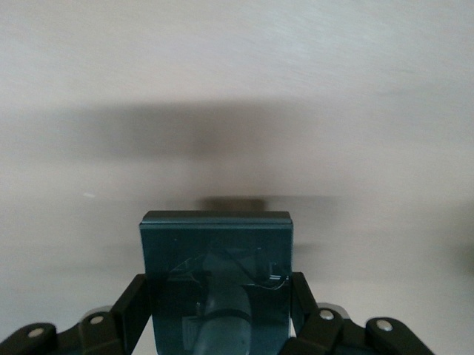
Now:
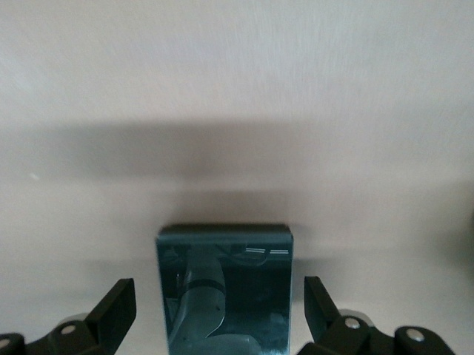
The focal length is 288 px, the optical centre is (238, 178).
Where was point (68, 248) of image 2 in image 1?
[120, 255]
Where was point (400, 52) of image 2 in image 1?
[430, 81]
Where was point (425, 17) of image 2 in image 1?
[455, 48]
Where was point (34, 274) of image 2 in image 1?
[89, 277]
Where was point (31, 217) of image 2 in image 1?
[87, 227]
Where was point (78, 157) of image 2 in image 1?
[130, 175]
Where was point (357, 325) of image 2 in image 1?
on the gripper
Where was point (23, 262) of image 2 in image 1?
[80, 267]
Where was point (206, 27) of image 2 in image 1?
[250, 59]
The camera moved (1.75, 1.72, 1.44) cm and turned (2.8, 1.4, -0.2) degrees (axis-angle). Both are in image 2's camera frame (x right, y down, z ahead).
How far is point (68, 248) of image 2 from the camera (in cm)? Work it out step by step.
Same point in image 1: (120, 255)
Lens distortion: small
Corrected for the turn = (120, 255) rotated by (-2.8, -1.4, 0.2) degrees = (110, 271)
Disparity in x = 110 − 68 = 42 px
Pixels from centre = 110 − 238 = -128 px
Depth = (focal length × move right − pixels from centre × move ahead) / disparity = (288 × 1.75 − (-128) × 1.44) / 42 = (504 − (-184.32)) / 42 = 688.32 / 42 = 16.4 cm
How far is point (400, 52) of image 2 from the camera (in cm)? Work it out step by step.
Same point in image 1: (430, 81)
Lens distortion: small
Corrected for the turn = (430, 81) rotated by (-2.8, -1.4, 0.2) degrees = (418, 98)
Disparity in y = 98 − 52 = 46 px
Pixels from centre = 98 − 178 = -80 px
Depth = (focal length × move down − pixels from centre × move ahead) / disparity = (288 × 1.72 − (-80) × 1.44) / 46 = (495.36 − (-115.2)) / 46 = 610.56 / 46 = 13.3 cm
